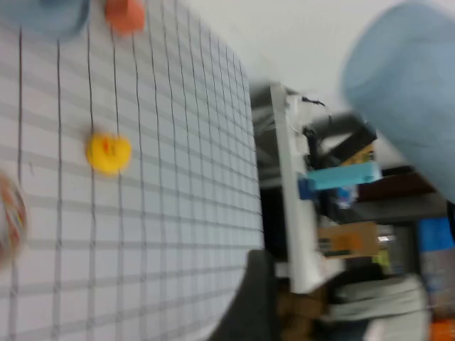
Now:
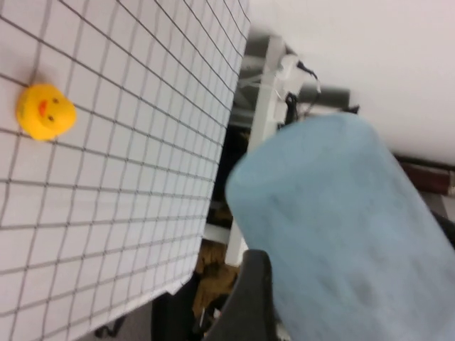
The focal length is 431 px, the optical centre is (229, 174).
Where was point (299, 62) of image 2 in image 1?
[303, 98]
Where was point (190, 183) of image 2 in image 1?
[237, 215]
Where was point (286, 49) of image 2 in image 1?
[287, 91]
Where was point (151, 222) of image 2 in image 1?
[211, 249]
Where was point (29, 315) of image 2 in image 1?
[130, 325]
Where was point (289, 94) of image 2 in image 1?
[304, 126]
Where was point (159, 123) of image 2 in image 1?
[195, 161]
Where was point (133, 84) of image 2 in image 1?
[165, 131]
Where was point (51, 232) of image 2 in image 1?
[132, 252]
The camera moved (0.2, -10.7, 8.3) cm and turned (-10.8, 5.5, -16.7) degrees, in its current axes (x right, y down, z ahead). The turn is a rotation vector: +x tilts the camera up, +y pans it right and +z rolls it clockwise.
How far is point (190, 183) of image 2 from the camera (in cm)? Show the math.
In image 1: (237, 215)
Lens distortion: small
Without the rotation = (237, 215) rotated by (10.8, -5.5, 16.7) degrees = (196, 129)
Parallax in y = 129 - 183 = -54 px
Pixels from centre = 129 - 174 = -45 px
Depth = (focal length · move down - pixels from centre · move ahead) / parallax = (431 · (-10.7) - (-45) · 8.3) / (-54) = (-4611.7 - (-373.5)) / (-54) = -4238.2 / (-54) = 78.5 cm
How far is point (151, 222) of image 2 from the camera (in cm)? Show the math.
In image 1: (211, 249)
Lens distortion: small
Without the rotation = (211, 249) rotated by (10.8, -5.5, 16.7) degrees = (161, 154)
Parallax in y = 154 - 222 = -68 px
Pixels from centre = 154 - 174 = -20 px
Depth = (focal length · move down - pixels from centre · move ahead) / parallax = (431 · (-10.7) - (-20) · 8.3) / (-68) = (-4611.7 - (-166)) / (-68) = -4445.7 / (-68) = 65.4 cm
